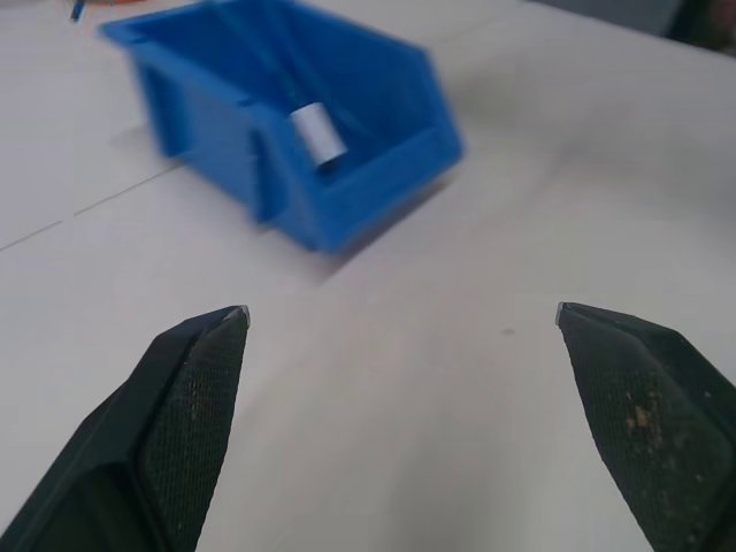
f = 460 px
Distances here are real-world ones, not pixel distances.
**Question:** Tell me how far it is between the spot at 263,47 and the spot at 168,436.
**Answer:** From the spot at 263,47 to the spot at 168,436 it is 32.5 cm.

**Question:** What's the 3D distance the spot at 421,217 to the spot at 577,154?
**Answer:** The spot at 577,154 lies at a distance from the spot at 421,217 of about 15.8 cm.

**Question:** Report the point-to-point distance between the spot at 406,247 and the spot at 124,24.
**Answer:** Taking depth into account, the spot at 406,247 and the spot at 124,24 are 21.8 cm apart.

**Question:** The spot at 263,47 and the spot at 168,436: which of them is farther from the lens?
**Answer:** Ranking the spot at 263,47 and the spot at 168,436 by depth, the farther comes out as the spot at 263,47.

